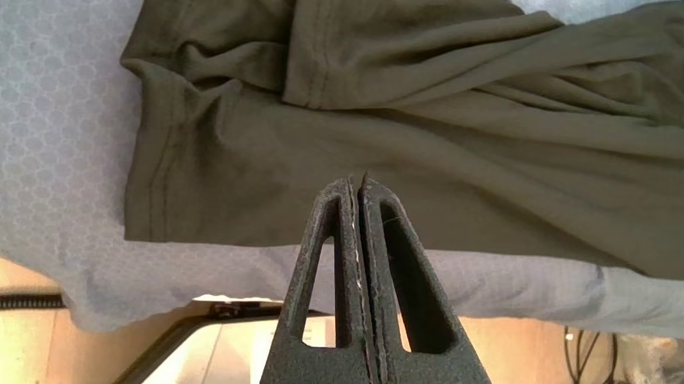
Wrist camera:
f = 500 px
Operator: Range to pixel (130, 31)?
A) 35.1 centimetres
B) 13.4 centimetres
C) 21.7 centimetres
D) 56.9 centimetres
Robot: C)
Operator: What's the camera's distance to pixel (44, 58)?
A) 12.5 centimetres
B) 20.7 centimetres
Robot: B)
Operator: Tell me the distance from the viewpoint to pixel (507, 22).
A) 30.3 centimetres
B) 18.0 centimetres
Robot: A)
Operator: Give me the depth of pixel (290, 8).
A) 22.1 centimetres
B) 13.2 centimetres
Robot: A)
Operator: What is the true 3D distance from pixel (290, 8) to pixel (638, 292)?
A) 25.3 centimetres
B) 64.7 centimetres
C) 103.5 centimetres
D) 40.4 centimetres
Robot: D)
